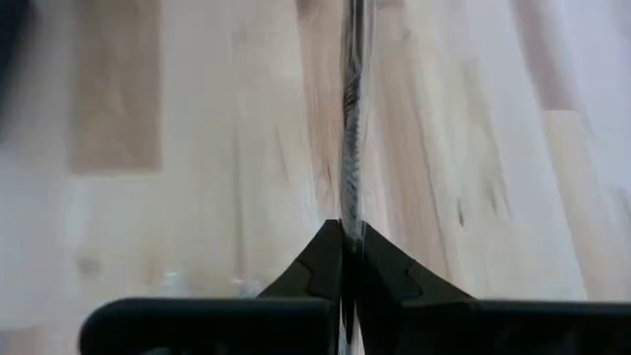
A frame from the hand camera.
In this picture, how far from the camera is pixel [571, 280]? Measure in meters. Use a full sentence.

The estimated depth of pixel [571, 280] from the camera is 0.207 m.

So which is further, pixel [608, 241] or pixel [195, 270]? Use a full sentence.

Of the two, pixel [608, 241] and pixel [195, 270], the farther is pixel [608, 241].

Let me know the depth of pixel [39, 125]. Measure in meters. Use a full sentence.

From the viewpoint of this photo, pixel [39, 125] is 0.171 m away.

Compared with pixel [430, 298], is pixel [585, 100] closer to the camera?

Nope

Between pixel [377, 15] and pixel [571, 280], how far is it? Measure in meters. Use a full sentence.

The distance of pixel [571, 280] from pixel [377, 15] is about 0.222 m.

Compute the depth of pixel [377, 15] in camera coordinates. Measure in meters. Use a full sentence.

The depth at pixel [377, 15] is 0.228 m.

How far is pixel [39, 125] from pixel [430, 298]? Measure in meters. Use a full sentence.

Going straight from pixel [39, 125] to pixel [430, 298] covers 0.210 m.

